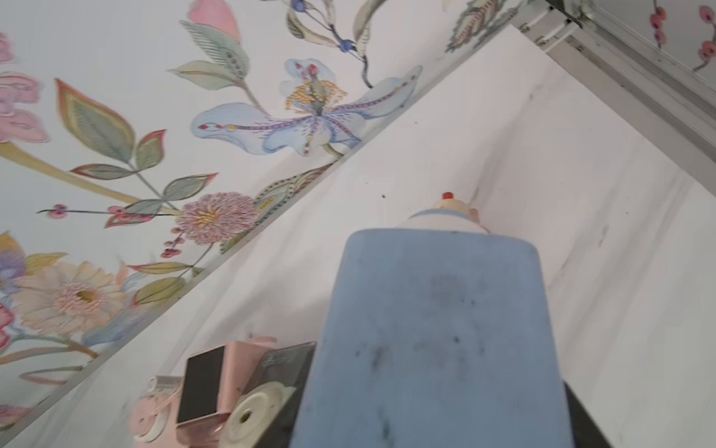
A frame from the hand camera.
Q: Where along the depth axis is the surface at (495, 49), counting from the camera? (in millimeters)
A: 369 millimeters
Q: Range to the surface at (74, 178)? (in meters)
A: 0.395 meters
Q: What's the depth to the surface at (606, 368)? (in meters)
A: 0.225 meters
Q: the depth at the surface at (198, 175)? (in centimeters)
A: 42.7 centimeters
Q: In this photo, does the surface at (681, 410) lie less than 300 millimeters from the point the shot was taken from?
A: yes
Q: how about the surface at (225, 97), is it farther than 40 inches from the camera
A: no
